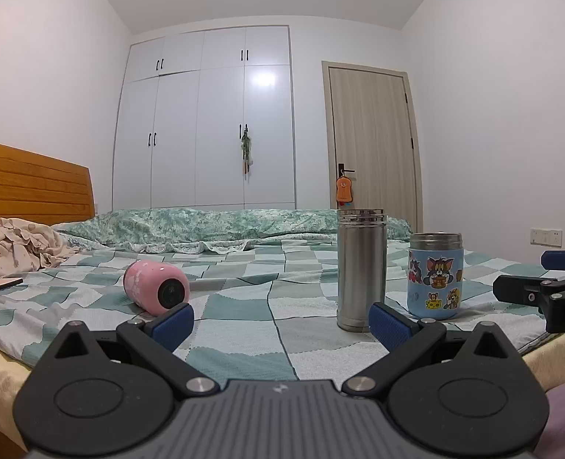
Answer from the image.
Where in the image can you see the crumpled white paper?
There isn't a crumpled white paper in this view.
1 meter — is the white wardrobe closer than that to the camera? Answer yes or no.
No.
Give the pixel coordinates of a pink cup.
[156, 287]
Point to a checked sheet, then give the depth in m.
[246, 305], 0.43 meters
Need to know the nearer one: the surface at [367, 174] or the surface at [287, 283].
The surface at [287, 283].
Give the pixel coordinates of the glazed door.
I'd need a view that shows the glazed door, and this one doesn't.
